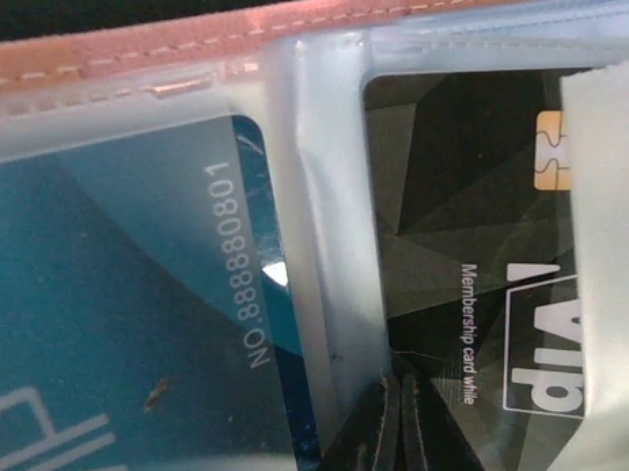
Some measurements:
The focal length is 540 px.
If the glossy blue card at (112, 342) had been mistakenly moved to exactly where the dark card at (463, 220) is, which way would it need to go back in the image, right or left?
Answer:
left
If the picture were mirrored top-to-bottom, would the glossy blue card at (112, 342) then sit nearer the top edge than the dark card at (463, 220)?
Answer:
yes
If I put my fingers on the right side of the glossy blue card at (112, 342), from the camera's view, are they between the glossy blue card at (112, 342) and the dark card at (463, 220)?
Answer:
yes
